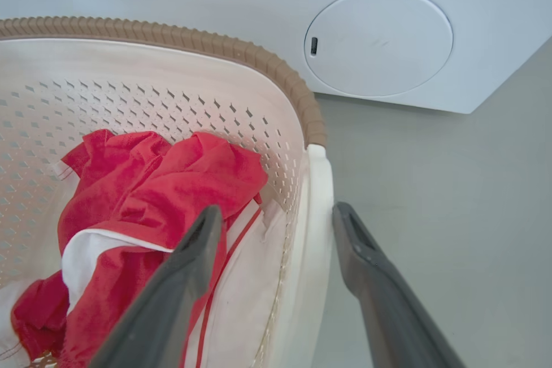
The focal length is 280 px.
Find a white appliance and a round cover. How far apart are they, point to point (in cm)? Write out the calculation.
White appliance: pixel (504, 29), depth ≈ 16.7 cm
Round cover: pixel (379, 43), depth ≈ 19.9 cm
Offset in the image plane ≈ 6.6 cm
Depth offset = 19.9 − 16.7 = 3.2 cm
Straight-line distance = √(offset in the image plane² + depth offset²) = √(6.6² + 3.2²) = 7.3 cm
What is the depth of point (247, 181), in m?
0.203
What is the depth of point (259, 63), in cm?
14.7
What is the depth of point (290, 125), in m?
0.153
